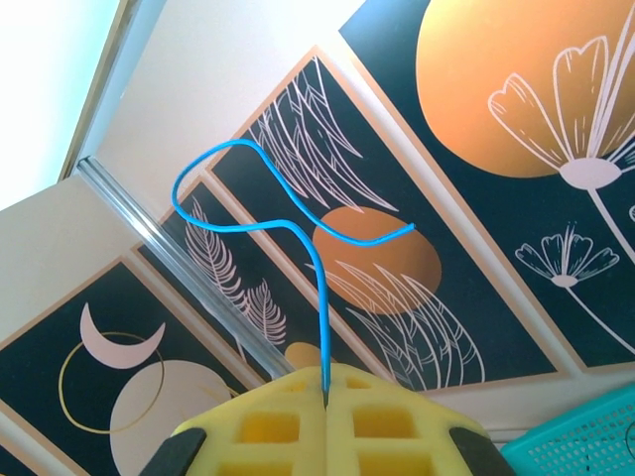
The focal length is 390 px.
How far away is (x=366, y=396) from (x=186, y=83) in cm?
66.7

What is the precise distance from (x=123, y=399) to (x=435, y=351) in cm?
60.3

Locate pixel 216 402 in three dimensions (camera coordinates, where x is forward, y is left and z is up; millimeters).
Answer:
(865, 223, -355)

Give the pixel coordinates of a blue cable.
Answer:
[323,297]

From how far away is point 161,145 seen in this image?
0.74 meters

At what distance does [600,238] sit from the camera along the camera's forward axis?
0.48m

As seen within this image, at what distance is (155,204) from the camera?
85.8cm

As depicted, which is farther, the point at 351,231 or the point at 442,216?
the point at 351,231

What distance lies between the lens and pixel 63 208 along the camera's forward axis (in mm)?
808

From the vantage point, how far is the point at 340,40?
48.6 cm

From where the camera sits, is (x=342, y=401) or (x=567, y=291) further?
(x=567, y=291)

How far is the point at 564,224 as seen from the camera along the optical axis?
491 millimetres

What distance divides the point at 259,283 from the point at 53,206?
451 millimetres

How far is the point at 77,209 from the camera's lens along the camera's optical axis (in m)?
0.83

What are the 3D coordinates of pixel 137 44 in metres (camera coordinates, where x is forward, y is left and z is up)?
(0.630, 0.292, 0.321)

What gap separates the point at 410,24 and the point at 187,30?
1.098ft

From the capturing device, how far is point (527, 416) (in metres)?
0.71

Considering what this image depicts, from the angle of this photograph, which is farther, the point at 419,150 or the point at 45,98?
the point at 45,98
